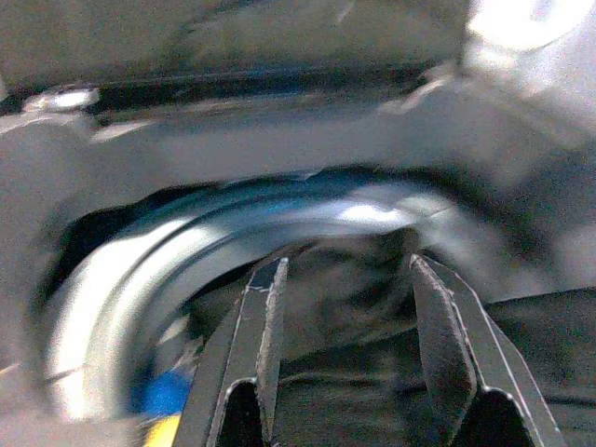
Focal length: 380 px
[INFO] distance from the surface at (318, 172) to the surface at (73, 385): 11.3 inches.
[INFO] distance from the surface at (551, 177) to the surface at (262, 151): 9.5 inches.
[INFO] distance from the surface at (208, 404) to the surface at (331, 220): 15.8 inches.
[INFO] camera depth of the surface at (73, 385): 10.7 inches.
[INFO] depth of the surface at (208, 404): 2.5 inches.
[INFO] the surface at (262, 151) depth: 14.2 inches.
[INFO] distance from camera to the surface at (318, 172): 16.1 inches.
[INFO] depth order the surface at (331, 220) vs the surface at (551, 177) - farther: The surface at (331, 220).
